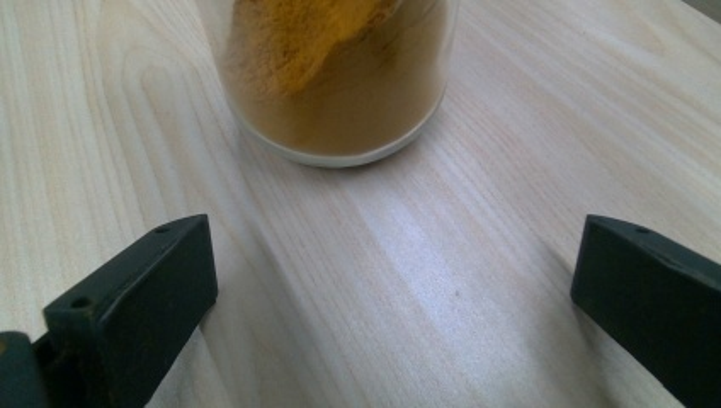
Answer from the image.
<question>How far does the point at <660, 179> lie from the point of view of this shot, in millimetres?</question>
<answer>155 millimetres</answer>
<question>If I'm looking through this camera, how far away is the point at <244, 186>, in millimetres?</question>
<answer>149 millimetres</answer>
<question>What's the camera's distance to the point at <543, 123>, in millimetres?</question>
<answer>168 millimetres</answer>
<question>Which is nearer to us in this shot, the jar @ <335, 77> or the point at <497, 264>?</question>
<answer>the jar @ <335, 77></answer>
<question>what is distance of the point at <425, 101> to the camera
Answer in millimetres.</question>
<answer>140 millimetres</answer>
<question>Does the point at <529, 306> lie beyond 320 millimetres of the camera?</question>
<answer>no</answer>
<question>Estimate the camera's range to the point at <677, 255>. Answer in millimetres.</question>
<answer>72 millimetres</answer>
